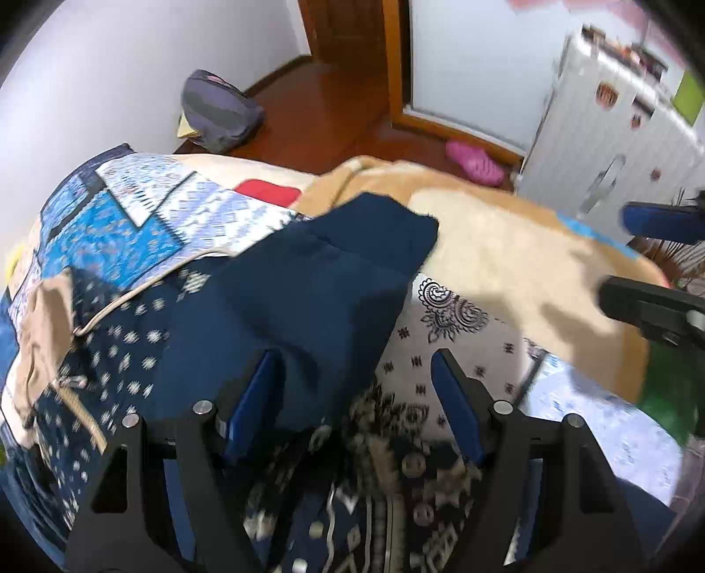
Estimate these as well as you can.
**Question:** Distance from camera: which is greater, the surface at (583,267) or the surface at (520,127)?
**Answer:** surface at (520,127)

**Question:** I'm trying to tell which is farther from the camera, the surface at (417,426) or the surface at (451,198).
**Answer:** surface at (451,198)

**Question:** How far is the plain dark-blue folded-over panel at (308,308) from me, looking through this camera (mm)? Digits only.
**Answer:** 146

**Question:** Tell me how far into the scene the surface at (400,365) sits, measured from the camera. I need it in mm. Digits only.
**Answer:** 151

**Question:** Find the distance between the surface at (339,178) and the camera. I need it in mm. Digits only.
**Answer:** 235

**Question:** the depth at the surface at (555,174) (mm)? Digits only.
**Answer:** 495

**Question:** Distance of the plain dark-blue folded-over panel at (308,308) relative to the surface at (520,127) (mm)? Digits only.
**Answer:** 991

